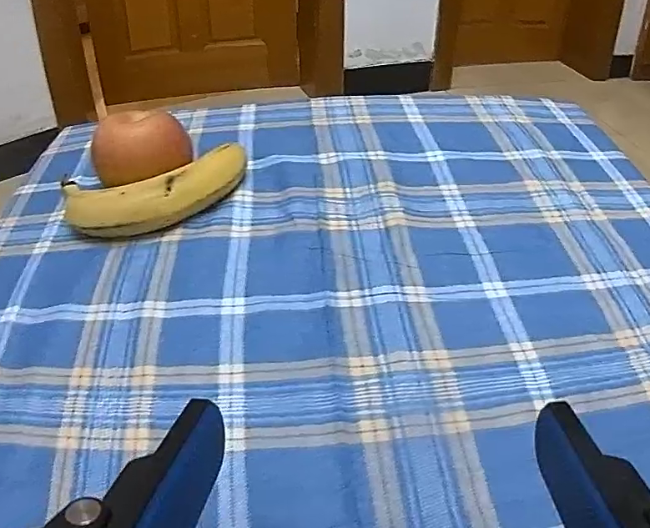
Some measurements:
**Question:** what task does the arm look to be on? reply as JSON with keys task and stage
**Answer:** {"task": "probably picking up fruit from the table", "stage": "gripper open, nothing held yet"}

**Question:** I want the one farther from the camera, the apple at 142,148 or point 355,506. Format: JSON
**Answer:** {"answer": "apple at 142,148"}

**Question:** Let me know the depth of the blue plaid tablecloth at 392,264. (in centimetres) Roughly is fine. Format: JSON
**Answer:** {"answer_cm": 31}

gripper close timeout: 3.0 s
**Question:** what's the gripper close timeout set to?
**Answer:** The gripper close timeout is set to 3.0 s.

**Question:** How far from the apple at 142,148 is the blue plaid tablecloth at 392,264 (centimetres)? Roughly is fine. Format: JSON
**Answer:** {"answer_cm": 19}

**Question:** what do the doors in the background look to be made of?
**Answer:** Brown wood, by the look of it

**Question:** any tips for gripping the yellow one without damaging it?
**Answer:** Grip it lightly across the middle, since the peel and flesh bruise easily.

